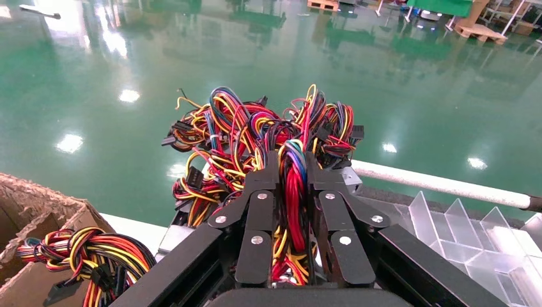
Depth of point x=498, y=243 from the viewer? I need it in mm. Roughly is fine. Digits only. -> 483
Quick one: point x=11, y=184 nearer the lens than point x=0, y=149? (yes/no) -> Yes
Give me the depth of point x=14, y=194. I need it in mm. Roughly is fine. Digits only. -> 391
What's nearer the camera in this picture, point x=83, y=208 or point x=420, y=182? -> point x=83, y=208
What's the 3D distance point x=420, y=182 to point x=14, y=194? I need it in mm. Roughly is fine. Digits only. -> 641
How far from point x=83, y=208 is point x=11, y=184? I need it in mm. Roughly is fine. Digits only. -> 121
